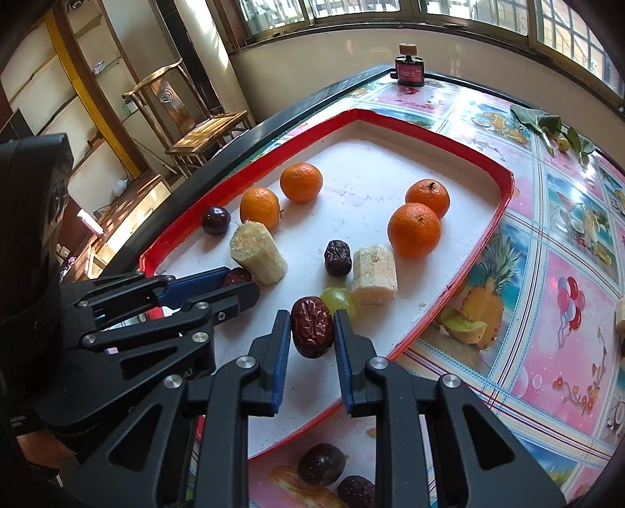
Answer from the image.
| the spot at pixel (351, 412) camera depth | 6.3 centimeters |
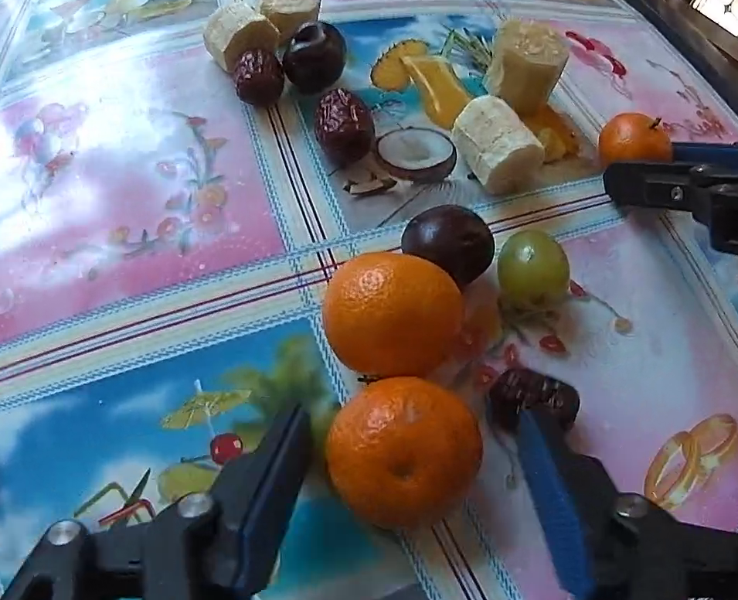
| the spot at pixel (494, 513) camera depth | 11.5 centimeters |
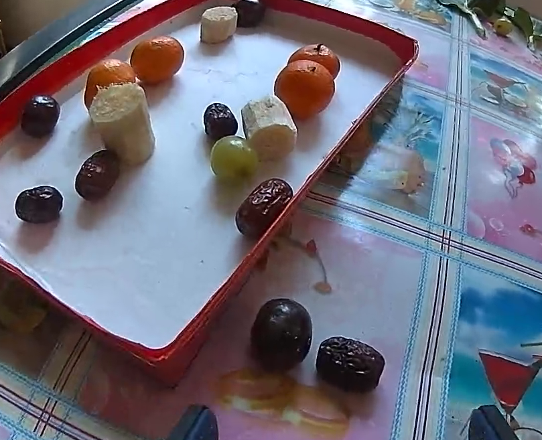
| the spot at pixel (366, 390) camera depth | 13.9 centimeters |
